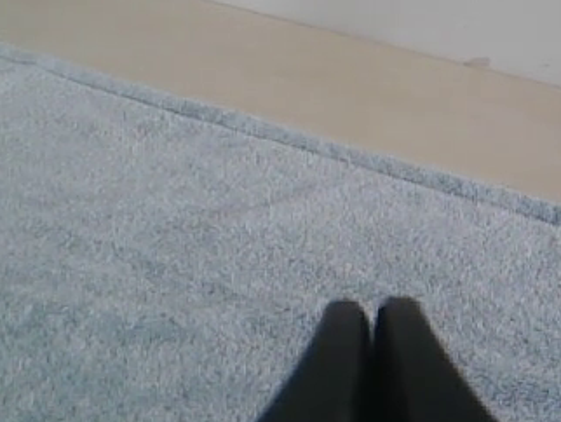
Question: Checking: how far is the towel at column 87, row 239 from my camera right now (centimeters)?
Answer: Roughly 47.6 cm

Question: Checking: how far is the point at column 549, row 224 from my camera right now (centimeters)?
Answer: Roughly 49.4 cm

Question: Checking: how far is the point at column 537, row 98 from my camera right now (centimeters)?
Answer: Roughly 64.2 cm

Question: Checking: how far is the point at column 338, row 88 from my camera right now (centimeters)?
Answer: Roughly 64.6 cm

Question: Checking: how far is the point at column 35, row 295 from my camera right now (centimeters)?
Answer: Roughly 43.9 cm

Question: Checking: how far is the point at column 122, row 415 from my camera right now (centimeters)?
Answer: Roughly 37.5 cm

